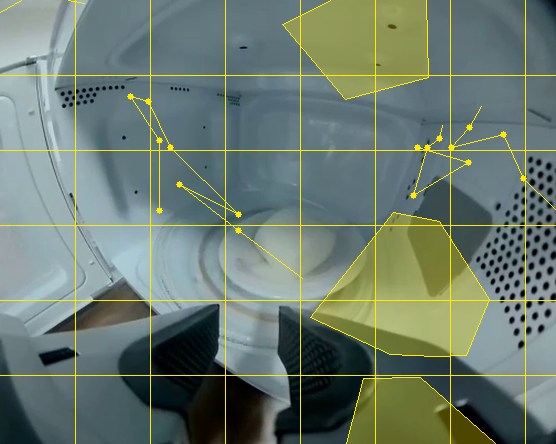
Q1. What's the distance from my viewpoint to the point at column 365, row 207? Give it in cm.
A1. About 26.3 centimeters.

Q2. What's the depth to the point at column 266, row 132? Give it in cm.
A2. About 27.2 centimeters.

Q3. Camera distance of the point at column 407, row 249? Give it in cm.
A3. About 17.2 centimeters.

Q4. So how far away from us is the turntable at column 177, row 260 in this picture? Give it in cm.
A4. About 15.2 centimeters.

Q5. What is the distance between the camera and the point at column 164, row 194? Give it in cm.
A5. About 19.2 centimeters.

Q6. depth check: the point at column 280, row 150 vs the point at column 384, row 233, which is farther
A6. The point at column 280, row 150.

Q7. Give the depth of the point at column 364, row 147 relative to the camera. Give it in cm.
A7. About 22.8 centimeters.

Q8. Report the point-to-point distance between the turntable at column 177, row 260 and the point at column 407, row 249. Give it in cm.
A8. About 25.8 centimeters.

